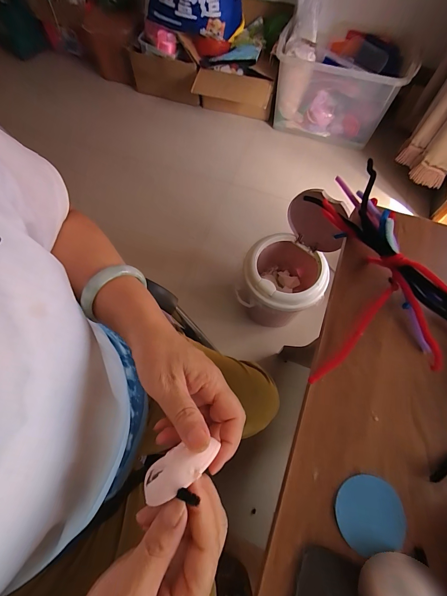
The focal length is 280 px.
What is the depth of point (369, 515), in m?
0.238
